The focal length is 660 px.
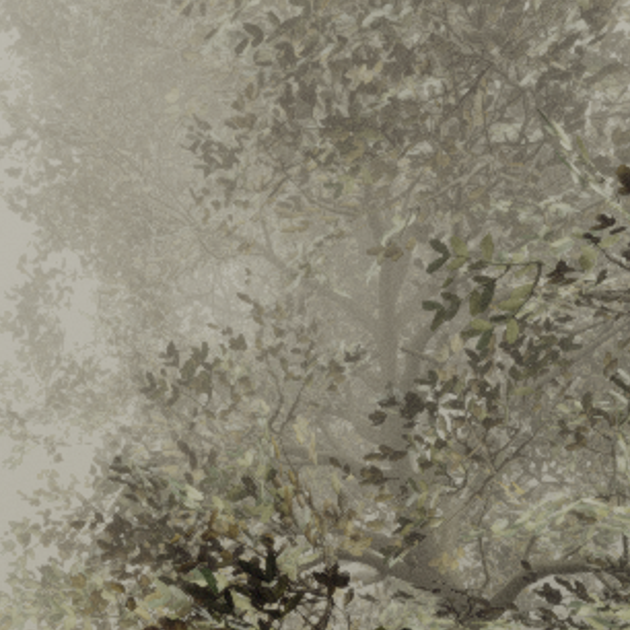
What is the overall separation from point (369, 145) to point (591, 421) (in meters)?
3.10

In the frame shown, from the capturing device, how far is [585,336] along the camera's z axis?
11265mm

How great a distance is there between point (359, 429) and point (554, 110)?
5.17m

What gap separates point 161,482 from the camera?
17.0ft

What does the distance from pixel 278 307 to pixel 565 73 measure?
3.05m

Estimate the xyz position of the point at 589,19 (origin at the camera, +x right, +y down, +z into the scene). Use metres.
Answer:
(1.98, -2.18, 5.68)

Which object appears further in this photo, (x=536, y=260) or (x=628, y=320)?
(x=628, y=320)

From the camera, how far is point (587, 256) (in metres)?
4.83

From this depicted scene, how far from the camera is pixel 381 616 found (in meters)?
10.1

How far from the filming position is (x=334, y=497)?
44.9 ft

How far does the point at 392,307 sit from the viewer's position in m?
9.50

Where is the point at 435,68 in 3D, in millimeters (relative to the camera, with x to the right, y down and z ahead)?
(956, -2084, 6239)

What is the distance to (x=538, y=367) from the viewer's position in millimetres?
6299

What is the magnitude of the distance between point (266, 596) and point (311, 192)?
18.4ft

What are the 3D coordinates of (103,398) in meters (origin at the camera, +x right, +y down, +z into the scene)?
(-4.32, 1.72, 12.66)

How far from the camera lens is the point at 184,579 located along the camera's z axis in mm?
4447

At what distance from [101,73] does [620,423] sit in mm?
9045

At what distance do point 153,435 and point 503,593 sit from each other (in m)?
5.29

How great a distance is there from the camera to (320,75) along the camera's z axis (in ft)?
22.0
